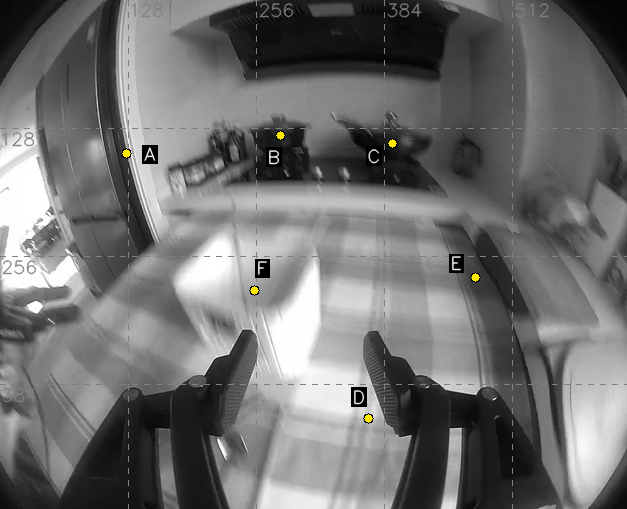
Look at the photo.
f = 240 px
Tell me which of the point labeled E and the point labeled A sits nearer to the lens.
The point labeled E is closest.
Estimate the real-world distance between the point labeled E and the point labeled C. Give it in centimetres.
About 49.5 cm.
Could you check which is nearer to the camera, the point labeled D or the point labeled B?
The point labeled D, it seems.
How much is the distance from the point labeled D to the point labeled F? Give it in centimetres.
I get 24.0 cm.
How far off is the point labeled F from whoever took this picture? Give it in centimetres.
35.5 cm or so.
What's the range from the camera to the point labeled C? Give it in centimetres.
It's roughly 66.2 cm from the lens.
